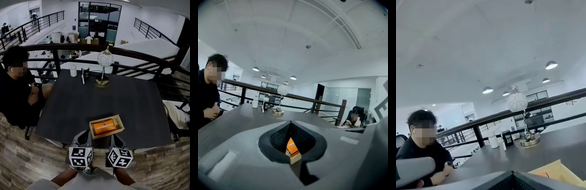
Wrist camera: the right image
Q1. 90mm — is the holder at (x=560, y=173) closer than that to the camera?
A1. no

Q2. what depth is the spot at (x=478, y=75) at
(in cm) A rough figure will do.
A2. 492

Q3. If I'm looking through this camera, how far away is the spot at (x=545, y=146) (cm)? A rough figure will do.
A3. 45

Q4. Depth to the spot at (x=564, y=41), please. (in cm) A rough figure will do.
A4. 314

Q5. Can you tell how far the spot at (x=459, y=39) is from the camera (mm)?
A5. 3082

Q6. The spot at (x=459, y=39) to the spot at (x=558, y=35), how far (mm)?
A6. 3319

